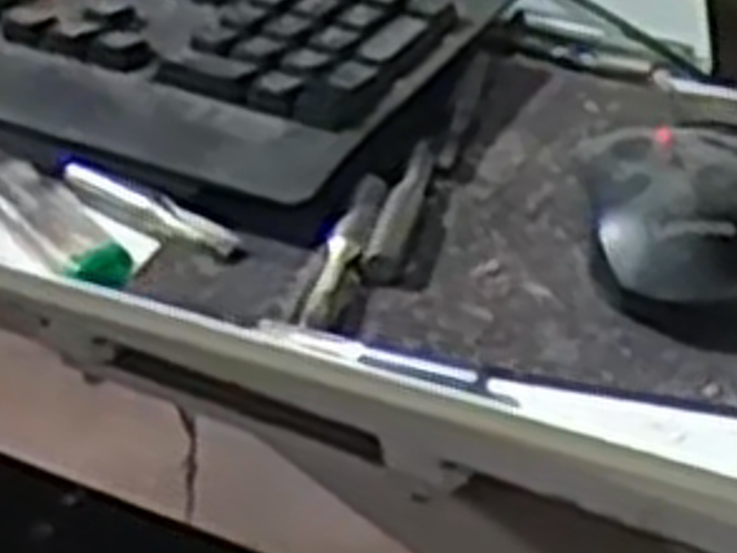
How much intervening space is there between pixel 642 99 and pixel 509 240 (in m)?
0.101

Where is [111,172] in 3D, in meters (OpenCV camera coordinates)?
(-0.085, -0.036, 0.637)

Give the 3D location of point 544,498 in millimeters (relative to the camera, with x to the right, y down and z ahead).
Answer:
(107, 135, 1112)

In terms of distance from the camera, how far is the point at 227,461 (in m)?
1.627

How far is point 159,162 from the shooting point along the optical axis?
0.632 m

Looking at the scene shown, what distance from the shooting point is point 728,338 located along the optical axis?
0.553 meters

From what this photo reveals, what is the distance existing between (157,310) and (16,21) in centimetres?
14.4

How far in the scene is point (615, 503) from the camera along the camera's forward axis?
1.050 metres

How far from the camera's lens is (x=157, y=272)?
0.610 metres

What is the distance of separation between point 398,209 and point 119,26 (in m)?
0.138

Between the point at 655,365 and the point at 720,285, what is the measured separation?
3.4 cm

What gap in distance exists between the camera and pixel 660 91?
684 mm

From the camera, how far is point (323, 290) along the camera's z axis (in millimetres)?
579

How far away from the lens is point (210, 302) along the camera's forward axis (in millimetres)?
590

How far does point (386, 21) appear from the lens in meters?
0.665

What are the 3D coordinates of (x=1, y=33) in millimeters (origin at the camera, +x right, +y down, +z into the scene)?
(-130, -88, 680)
